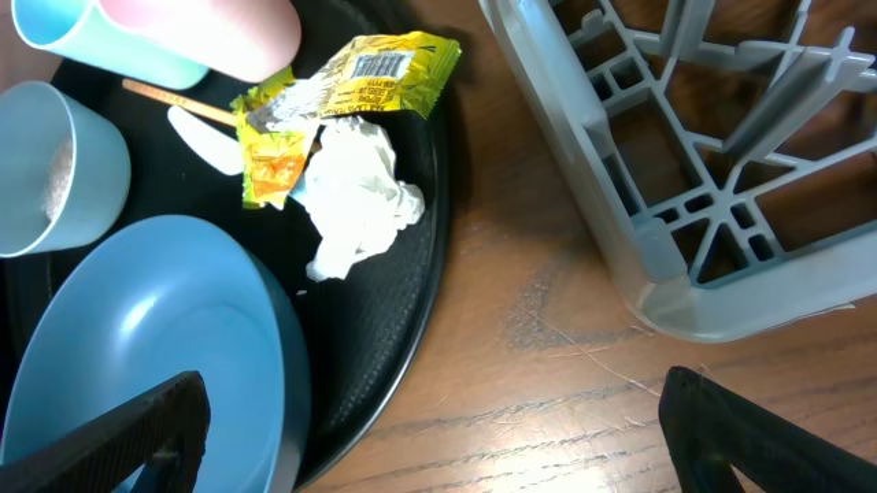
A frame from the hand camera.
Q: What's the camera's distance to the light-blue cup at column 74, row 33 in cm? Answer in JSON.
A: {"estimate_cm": 22.3}
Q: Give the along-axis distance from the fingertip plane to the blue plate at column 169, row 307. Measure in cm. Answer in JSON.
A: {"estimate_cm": 16.4}
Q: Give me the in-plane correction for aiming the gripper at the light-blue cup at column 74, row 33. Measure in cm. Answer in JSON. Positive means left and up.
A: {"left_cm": 18.4, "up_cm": 7.6}
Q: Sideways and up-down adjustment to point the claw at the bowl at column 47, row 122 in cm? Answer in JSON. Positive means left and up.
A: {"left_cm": 28.9, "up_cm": 1.8}
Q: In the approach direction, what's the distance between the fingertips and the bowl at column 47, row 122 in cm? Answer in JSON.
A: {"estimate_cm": 26.0}
